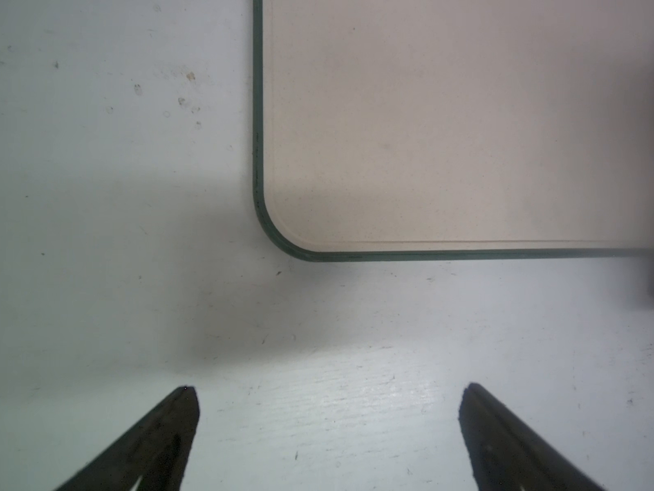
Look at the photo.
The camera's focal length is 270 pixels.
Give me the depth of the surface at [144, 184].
About 14.3 cm
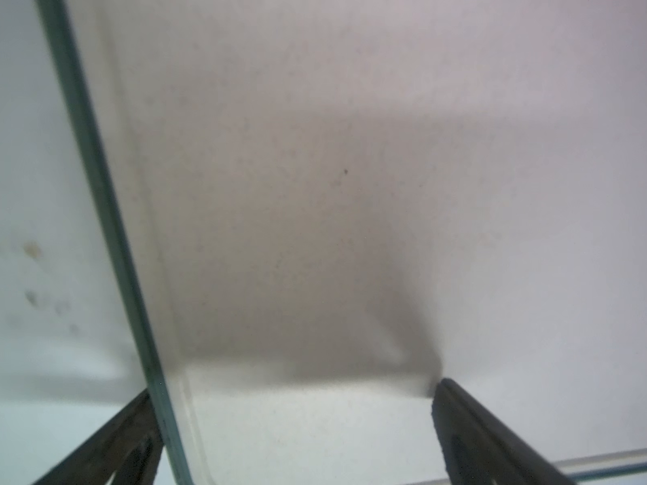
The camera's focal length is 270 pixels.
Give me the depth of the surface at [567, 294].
About 9.0 cm
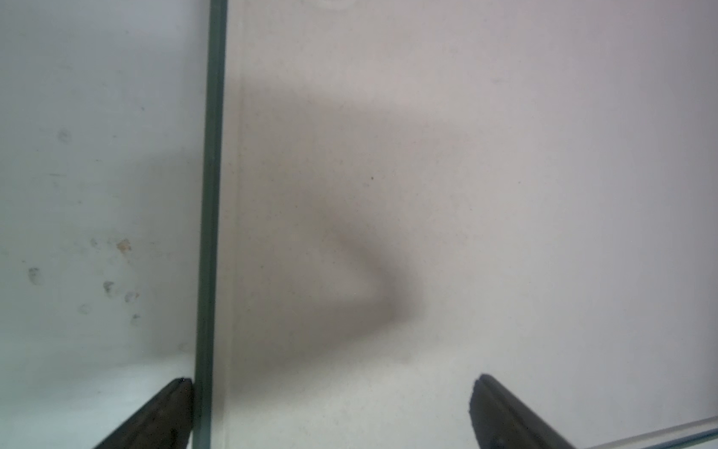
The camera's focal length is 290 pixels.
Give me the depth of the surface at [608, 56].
About 15.8 cm
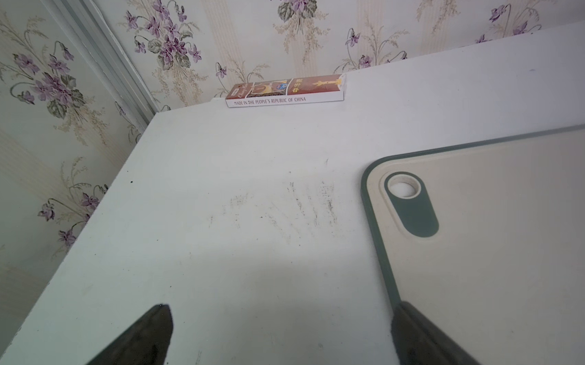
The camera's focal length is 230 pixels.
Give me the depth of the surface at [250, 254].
About 20.7 cm
